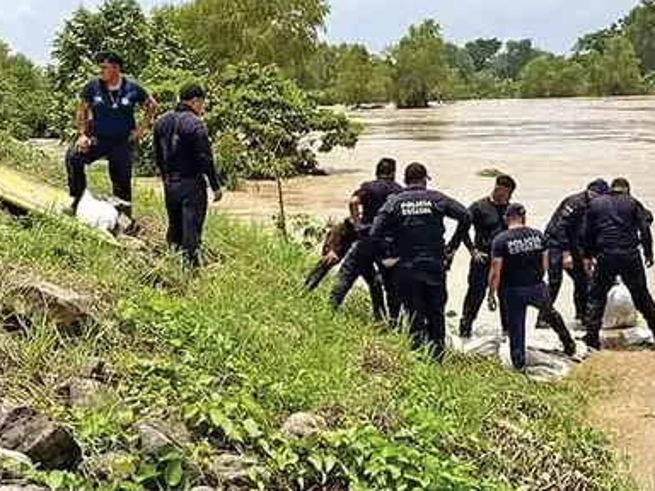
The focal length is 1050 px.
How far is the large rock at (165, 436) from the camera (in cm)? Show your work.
Endpoints: (137, 435), (189, 435)
Physical size ≈ 22.6 cm
Size in pixels = 189 - 137 = 52 px
Depth = focal length · physical size / size in pixels = 1050 · 22.6 / 52 = 456.3 cm
